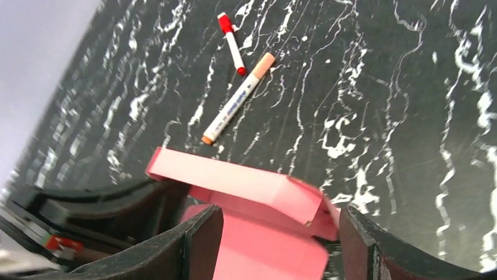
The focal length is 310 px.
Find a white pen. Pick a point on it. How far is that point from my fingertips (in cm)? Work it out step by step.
Where the fingertips would meet: at (278, 212), depth ~ 14.9 cm
White pen: at (230, 109), depth ~ 34.5 cm
Forward = object depth - fingertip depth = 34.5 - 14.9 = 19.6 cm
Right of the fingertips ~ -6.4 cm
Down from the fingertips ~ -9.1 cm
Straight-line distance = sqrt(forward**2 + right**2 + down**2) = sqrt(19.6**2 + (-6.4)**2 + (-9.1)**2) = 22.5 cm
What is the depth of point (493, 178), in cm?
22.1
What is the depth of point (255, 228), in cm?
29.0
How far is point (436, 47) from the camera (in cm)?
27.5
